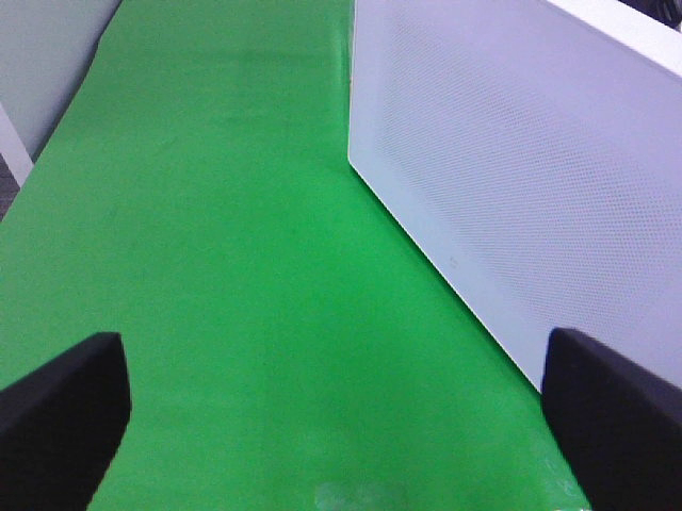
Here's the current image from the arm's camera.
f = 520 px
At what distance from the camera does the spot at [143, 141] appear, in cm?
56.4 centimetres from the camera.
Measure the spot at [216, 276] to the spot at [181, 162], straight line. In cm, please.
Approximately 15.7 centimetres.
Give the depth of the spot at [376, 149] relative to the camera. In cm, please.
Its depth is about 45.5 centimetres.
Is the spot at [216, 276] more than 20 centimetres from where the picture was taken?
Yes.
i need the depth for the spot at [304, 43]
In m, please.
About 0.690 metres.
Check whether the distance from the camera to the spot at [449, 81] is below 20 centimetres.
No.
